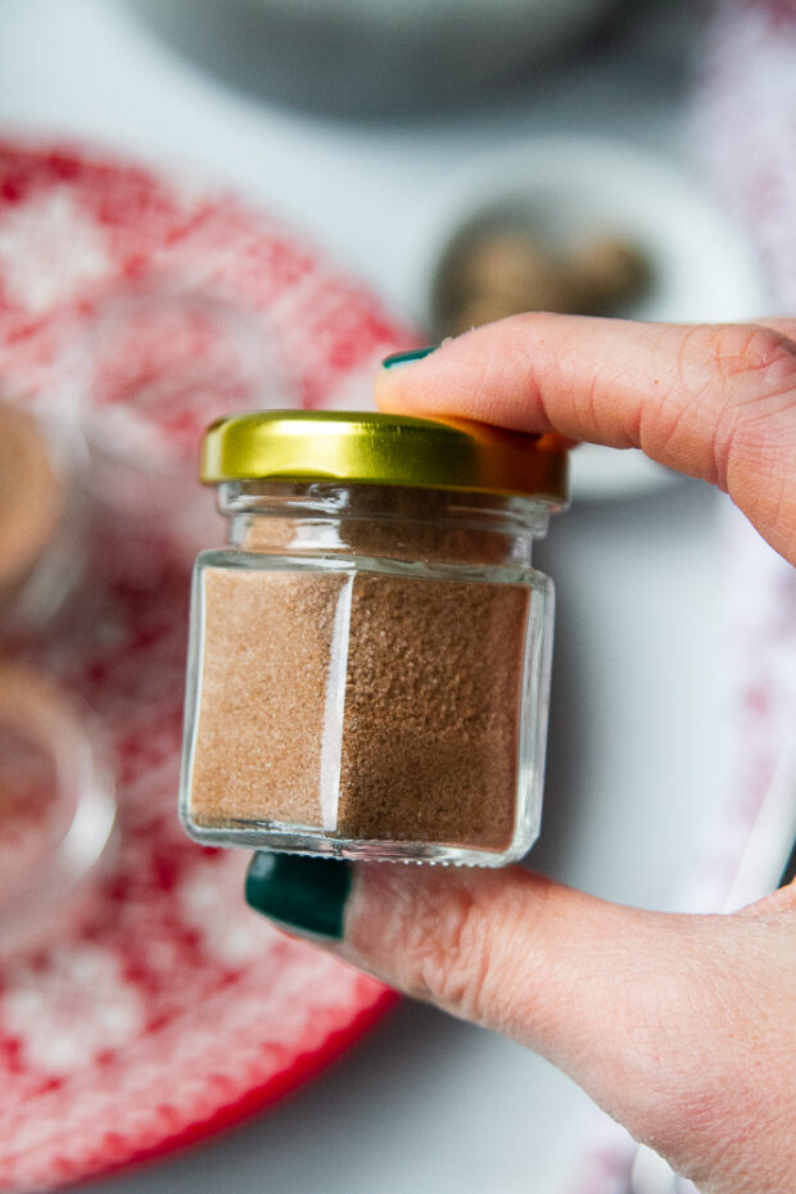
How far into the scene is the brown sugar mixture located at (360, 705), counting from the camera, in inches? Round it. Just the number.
9
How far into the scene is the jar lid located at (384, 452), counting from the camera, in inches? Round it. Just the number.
9
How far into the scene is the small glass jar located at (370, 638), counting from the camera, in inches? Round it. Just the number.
9
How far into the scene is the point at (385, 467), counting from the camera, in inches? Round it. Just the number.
9
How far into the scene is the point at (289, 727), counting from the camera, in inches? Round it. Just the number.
9
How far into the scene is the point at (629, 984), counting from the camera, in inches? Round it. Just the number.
9
